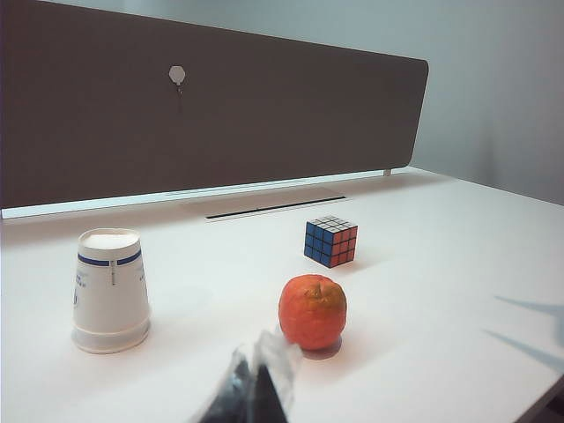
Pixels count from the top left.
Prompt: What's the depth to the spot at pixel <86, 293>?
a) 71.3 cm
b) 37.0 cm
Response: b

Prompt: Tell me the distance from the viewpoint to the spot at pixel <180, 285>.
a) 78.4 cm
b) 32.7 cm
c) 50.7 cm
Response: c

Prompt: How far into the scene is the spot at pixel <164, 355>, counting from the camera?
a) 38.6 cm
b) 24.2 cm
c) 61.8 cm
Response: a

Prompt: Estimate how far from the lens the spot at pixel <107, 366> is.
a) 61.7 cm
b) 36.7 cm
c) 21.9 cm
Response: b

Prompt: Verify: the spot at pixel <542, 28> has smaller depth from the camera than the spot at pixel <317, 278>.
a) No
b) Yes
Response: a

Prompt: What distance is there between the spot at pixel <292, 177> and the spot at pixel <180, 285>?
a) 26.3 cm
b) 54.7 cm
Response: b

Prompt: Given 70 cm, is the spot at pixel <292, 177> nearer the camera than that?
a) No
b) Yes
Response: a

